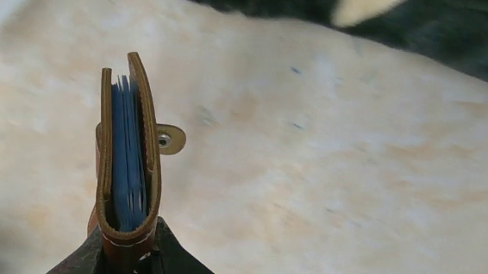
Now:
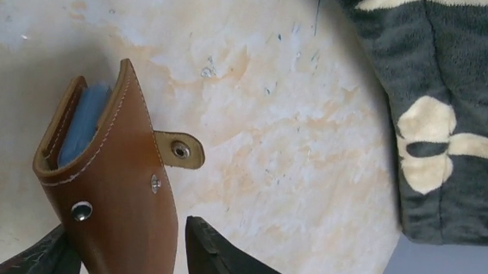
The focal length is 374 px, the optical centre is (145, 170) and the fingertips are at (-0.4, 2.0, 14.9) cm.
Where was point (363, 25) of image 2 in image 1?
[372, 38]
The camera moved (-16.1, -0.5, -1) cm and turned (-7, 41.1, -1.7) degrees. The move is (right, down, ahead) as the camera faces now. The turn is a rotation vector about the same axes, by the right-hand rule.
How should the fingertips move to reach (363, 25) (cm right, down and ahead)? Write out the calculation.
Match in image 1: (372, 38)
Lens distortion: small
With the camera's turn undone = (372, 38) rotated by (7, -41.1, 1.7) degrees = (87, 8)
Shift in x = 87 − 363 = -276 px
Pixels from centre = 87 − 145 = -58 px
Depth = (focal length × move right − pixels from centre × move ahead) / shift = (374 × (-16.1) − (-58) × (-1)) / (-276) = (-6021.4 − 58) / (-276) = -6079.4 / (-276) = 22.0 cm
Right of the camera ≈ 13.0 cm
Down from the camera ≈ -8.7 cm
Offset = (right, down, depth) − fingertips = (13.0, -8.7, 22.0) − (-0.4, 2.0, 14.9) = (13.4, -10.7, 7.1) cm
Would closing now pinch that exact spot? no
